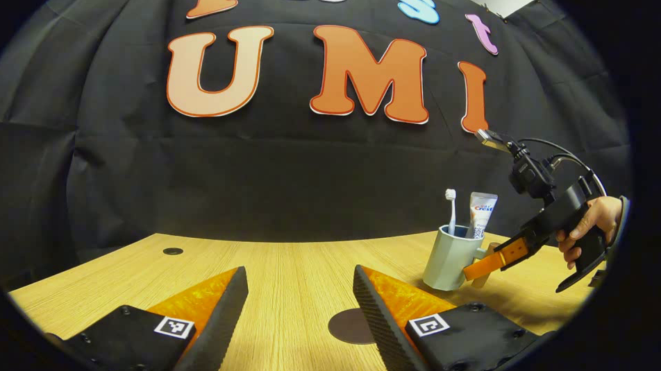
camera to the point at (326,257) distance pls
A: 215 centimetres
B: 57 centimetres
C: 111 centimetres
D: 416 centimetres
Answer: B
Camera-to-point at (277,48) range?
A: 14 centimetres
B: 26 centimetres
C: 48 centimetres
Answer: C
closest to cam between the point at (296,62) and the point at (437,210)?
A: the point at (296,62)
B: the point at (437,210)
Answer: A
